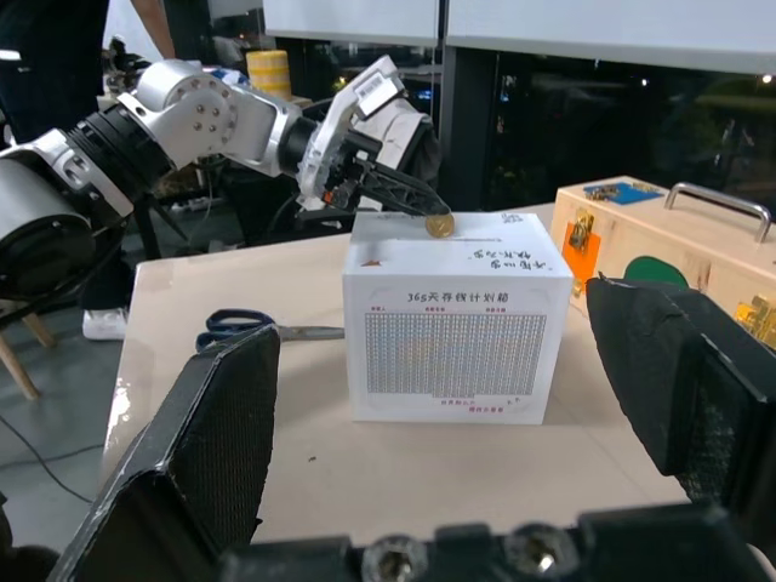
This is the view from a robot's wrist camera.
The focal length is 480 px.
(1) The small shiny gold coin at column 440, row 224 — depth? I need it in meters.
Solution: 0.391 meters from the camera.
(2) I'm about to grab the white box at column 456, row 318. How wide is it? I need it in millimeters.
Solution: Maybe 160 millimeters.
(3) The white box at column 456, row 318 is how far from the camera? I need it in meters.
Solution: Roughly 0.349 meters from the viewpoint.
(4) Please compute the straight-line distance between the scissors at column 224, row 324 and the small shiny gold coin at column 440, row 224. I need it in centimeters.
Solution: About 25.8 centimeters, straight-line.
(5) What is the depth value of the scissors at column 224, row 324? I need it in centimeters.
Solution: About 50.4 centimeters from the camera.
